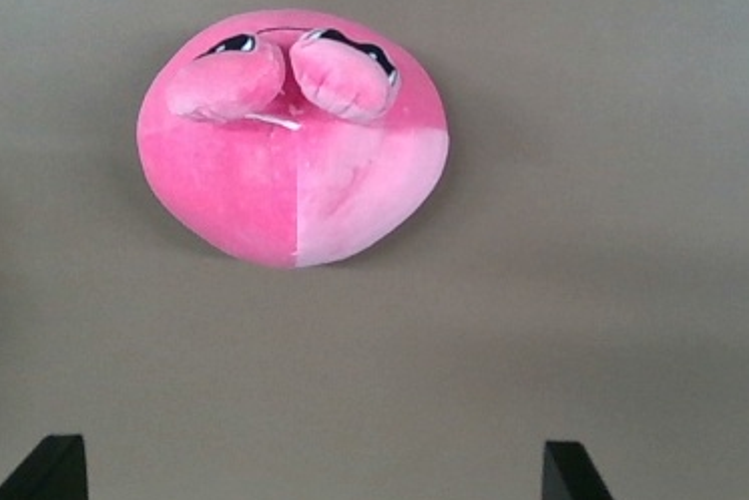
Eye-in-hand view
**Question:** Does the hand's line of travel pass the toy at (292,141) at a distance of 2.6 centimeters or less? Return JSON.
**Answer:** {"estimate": false}

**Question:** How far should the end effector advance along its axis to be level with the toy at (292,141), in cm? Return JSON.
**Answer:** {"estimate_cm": 26.8}

